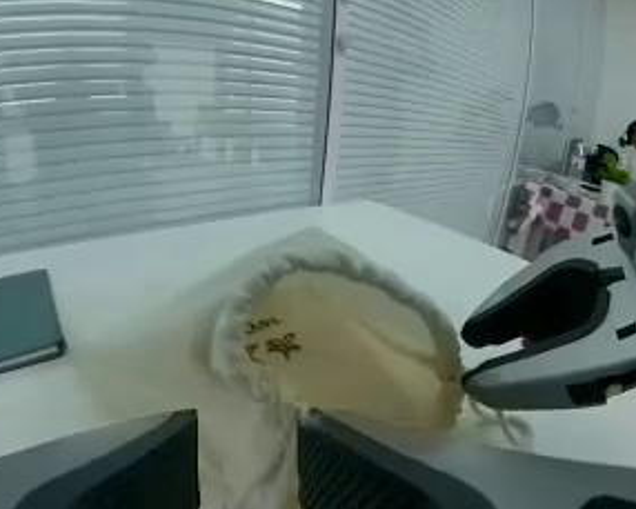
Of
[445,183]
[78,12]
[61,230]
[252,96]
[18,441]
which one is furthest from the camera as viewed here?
[445,183]

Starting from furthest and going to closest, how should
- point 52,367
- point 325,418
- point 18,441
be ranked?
point 52,367, point 18,441, point 325,418

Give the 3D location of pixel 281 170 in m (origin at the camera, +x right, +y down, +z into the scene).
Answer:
(-0.065, -0.156, 0.603)

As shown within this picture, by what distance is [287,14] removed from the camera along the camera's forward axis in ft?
1.615

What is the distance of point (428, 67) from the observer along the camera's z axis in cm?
77.1

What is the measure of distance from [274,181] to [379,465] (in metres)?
0.568

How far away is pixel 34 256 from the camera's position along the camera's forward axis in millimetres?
335

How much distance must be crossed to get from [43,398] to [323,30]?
0.667 metres

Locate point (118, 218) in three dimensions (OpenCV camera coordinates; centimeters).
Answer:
(-29.1, -5.3, 43.3)

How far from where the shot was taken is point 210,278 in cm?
35.1

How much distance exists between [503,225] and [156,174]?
1559 mm

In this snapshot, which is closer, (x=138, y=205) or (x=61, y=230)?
(x=61, y=230)

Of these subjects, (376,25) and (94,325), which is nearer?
(94,325)

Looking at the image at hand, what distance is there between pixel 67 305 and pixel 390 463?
1.045 feet

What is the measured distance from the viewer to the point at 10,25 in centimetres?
24.5

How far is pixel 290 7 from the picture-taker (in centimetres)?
49.0

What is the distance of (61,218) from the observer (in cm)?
37.4

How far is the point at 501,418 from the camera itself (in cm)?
22.8

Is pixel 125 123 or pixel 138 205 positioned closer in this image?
pixel 125 123

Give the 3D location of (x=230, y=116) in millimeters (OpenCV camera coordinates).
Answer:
(-135, -223, 498)

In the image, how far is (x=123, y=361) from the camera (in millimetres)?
220

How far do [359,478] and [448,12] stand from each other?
101.5cm

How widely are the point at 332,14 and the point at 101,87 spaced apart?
1.410ft
